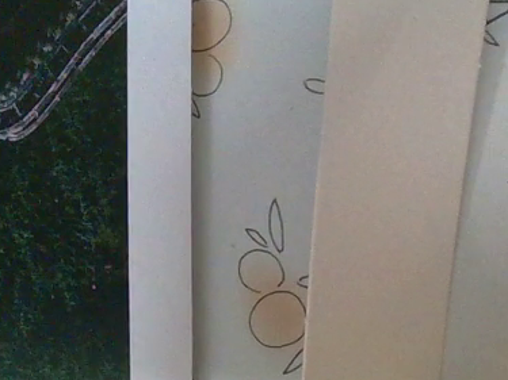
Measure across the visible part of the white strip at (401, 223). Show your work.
Actual size ≈ 2.5 cm
Edge pixels: (316, 216), (456, 229)
Size in pixels = √((456 - 316)² + (229 - 216)²) = 141 px
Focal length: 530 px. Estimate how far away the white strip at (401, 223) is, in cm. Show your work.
Depth = focal length · actual size / size in pixels = 530 · 2.5 / 141 = 9.4 cm
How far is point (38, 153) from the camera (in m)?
0.122
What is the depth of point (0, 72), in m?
0.125
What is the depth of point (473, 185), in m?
0.089
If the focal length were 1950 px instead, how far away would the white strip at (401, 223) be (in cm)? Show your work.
Depth = focal length · actual size / size in pixels = 1950 · 2.5 / 141 = 34.6 cm
